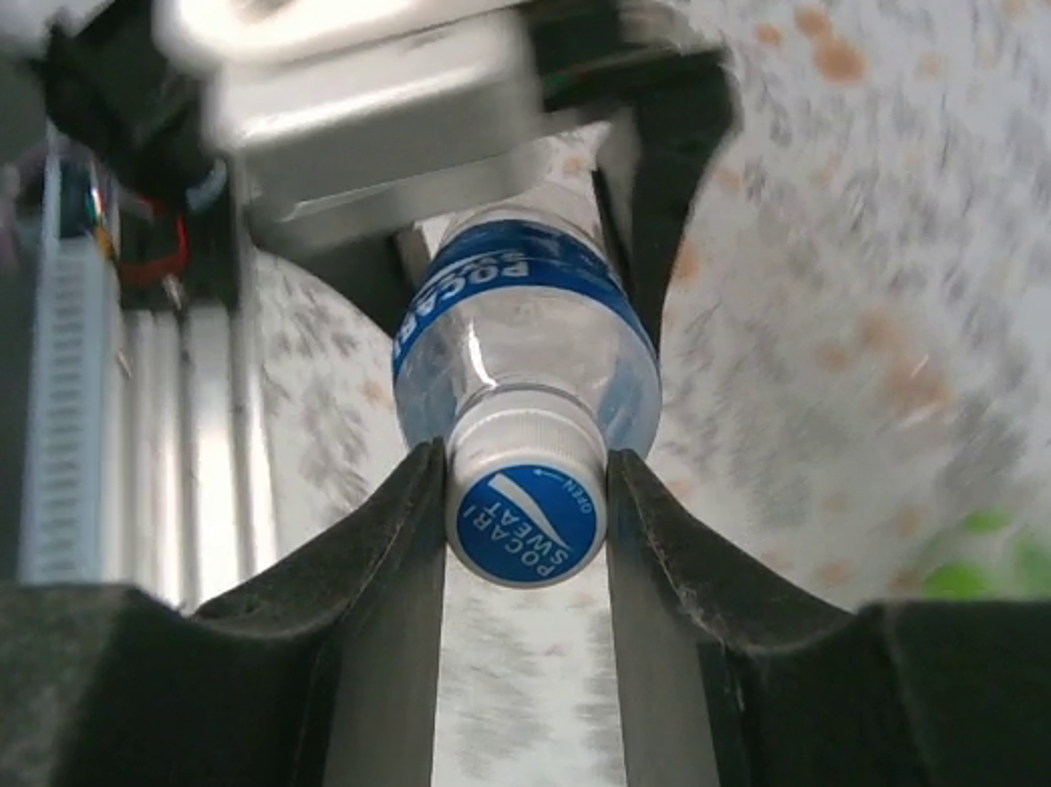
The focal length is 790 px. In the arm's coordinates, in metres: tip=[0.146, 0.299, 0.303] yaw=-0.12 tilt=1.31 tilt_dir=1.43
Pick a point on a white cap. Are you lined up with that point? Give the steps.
White cap: at (524, 449)
Going straight down, the gripper lands at: (530, 462)
Offset right in the picture ≈ -0.003 m
Offset up in the picture ≈ -0.003 m
Picture right, in the arm's axes = (cos(yaw), sin(yaw)) = (cos(-0.12), sin(-0.12)) = (0.993, -0.120)
Picture up, in the arm's axes = (-sin(yaw), cos(yaw)) = (0.120, 0.993)
Move = offset right · picture right + offset up · picture up = -0.003 · (0.993, -0.120) + (-0.003) · (0.120, 0.993) = (-0.003, -0.003) m
Goal = tip + move = (0.146, 0.299) + (-0.003, -0.003) = (0.143, 0.296) m
Distance to move = √((-0.003)² + (-0.003)²) = 0.004 m
Lined up (within 0.02 m)? 0.004 < 0.02, so yes
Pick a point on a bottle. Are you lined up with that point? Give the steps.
Bottle: at (524, 355)
Going straight down, the gripper lands at: (530, 462)
Offset right in the picture ≈ -0.001 m
Offset up in the picture ≈ 0.025 m
Picture right, in the arm's axes = (cos(yaw), sin(yaw)) = (cos(-0.12), sin(-0.12)) = (0.993, -0.120)
Picture up, in the arm's axes = (-sin(yaw), cos(yaw)) = (0.120, 0.993)
Move = offset right · picture right + offset up · picture up = -0.001 · (0.993, -0.120) + 0.025 · (0.120, 0.993) = (0.002, 0.025) m
Goal = tip + move = (0.146, 0.299) + (0.002, 0.025) = (0.148, 0.324) m
Distance to move = √(0.002² + 0.025²) = 0.025 m
Lined up (within 0.02 m)? 0.025 ≥ 0.02, so no
